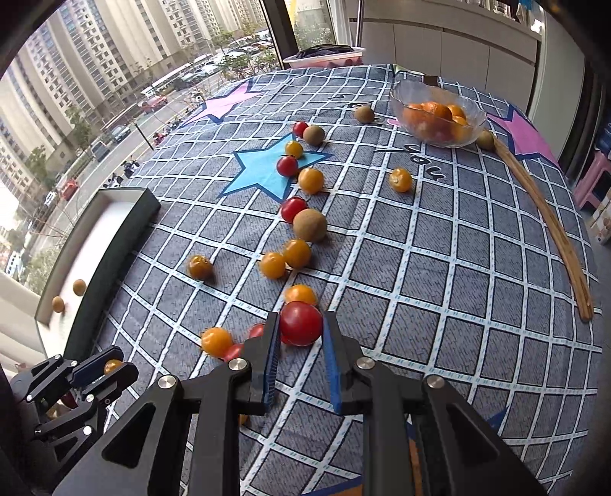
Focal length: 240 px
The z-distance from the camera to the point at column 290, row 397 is 137mm.
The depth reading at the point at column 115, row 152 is 2436mm.
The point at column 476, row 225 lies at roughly 165mm from the camera.
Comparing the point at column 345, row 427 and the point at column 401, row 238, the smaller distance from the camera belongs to the point at column 345, row 427.
